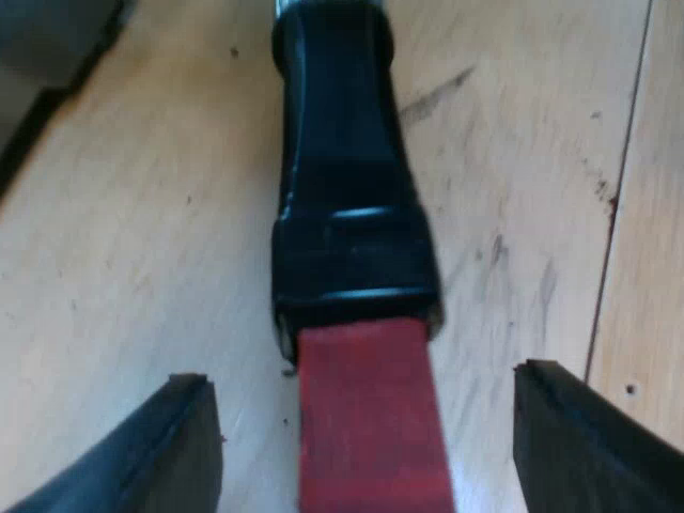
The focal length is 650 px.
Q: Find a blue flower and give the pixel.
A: This image doesn't seem to have a blue flower in it.
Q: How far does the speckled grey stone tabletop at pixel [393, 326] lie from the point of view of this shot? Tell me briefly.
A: I can't find the speckled grey stone tabletop in this picture.
